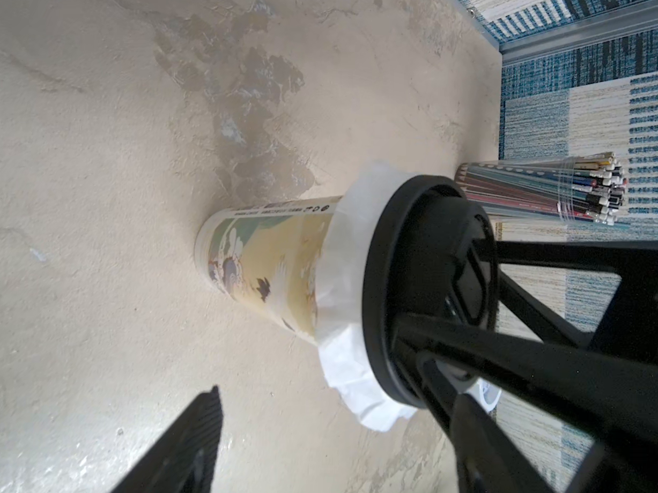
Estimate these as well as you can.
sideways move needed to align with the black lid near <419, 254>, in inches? right: 1.2 in
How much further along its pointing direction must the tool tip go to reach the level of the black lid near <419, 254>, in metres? approx. 0.055 m
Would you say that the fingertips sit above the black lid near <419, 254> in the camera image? no
